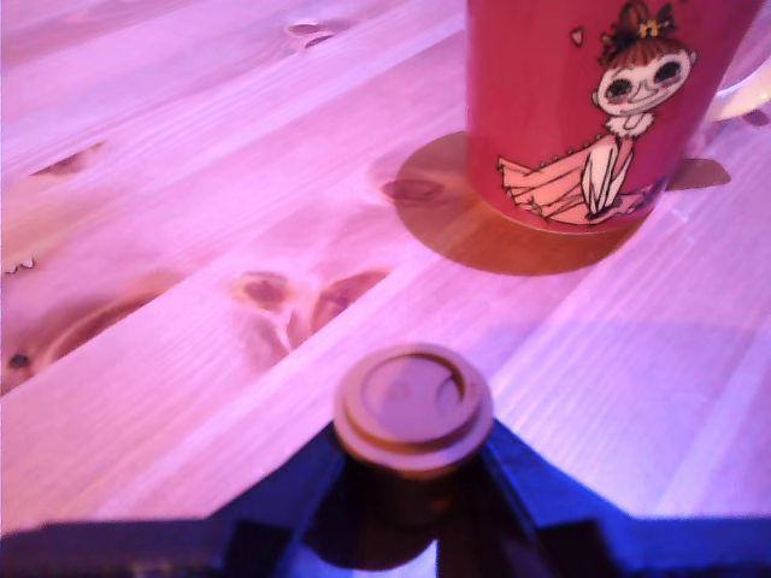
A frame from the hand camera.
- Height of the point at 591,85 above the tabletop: 5 cm
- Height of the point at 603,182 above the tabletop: 2 cm
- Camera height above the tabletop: 12 cm
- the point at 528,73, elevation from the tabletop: 5 cm
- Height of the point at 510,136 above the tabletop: 3 cm
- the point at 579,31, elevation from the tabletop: 7 cm
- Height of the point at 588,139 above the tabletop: 4 cm
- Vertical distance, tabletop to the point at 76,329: 0 cm
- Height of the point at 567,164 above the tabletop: 3 cm
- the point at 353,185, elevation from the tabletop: 0 cm
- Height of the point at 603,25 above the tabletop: 7 cm
